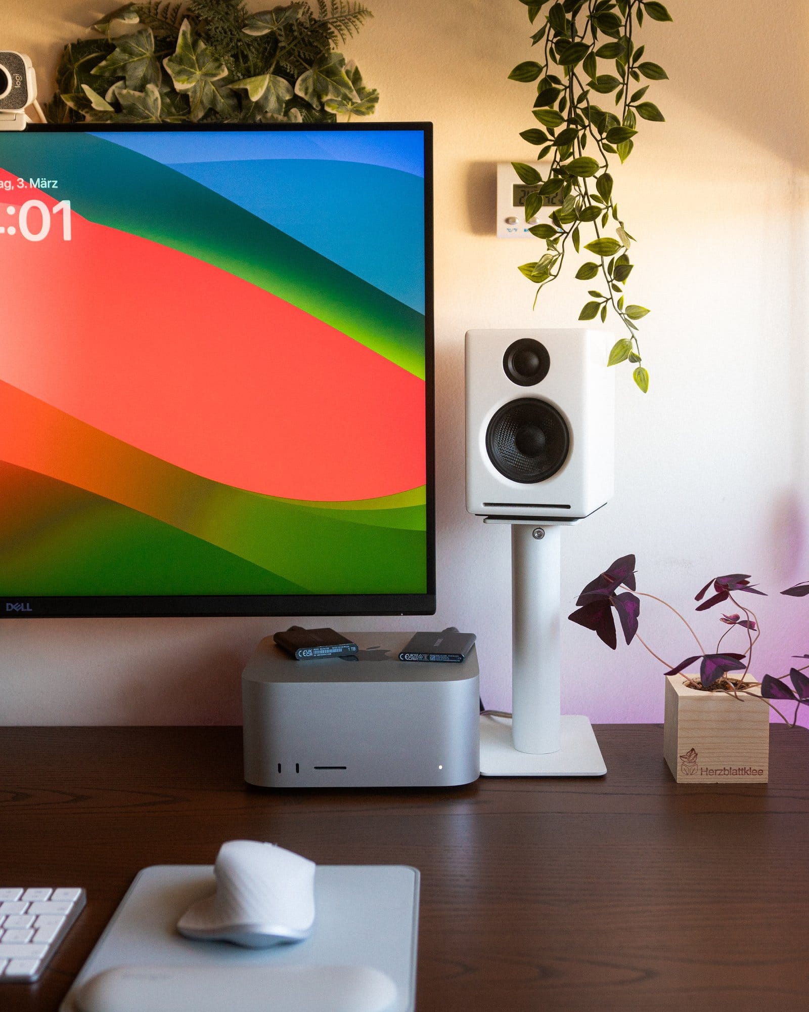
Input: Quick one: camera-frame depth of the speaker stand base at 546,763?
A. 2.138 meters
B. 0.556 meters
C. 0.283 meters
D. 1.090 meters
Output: D
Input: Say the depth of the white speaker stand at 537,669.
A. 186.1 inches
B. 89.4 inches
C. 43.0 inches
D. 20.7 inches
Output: C
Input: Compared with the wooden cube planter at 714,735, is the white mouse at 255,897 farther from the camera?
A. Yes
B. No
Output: B
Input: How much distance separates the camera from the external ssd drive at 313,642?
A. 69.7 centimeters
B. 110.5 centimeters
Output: B
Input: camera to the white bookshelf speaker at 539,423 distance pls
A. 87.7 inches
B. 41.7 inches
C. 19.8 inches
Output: B
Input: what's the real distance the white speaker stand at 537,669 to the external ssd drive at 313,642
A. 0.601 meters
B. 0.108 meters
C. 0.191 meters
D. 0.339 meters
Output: C
